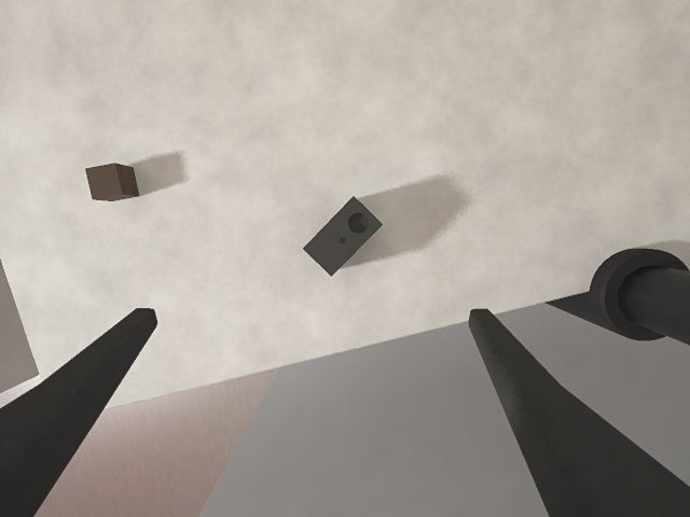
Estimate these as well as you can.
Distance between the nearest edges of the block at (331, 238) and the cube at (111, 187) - 182 millimetres
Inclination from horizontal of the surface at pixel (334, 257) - 0°
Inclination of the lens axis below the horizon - 84°
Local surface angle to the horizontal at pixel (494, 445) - 90°
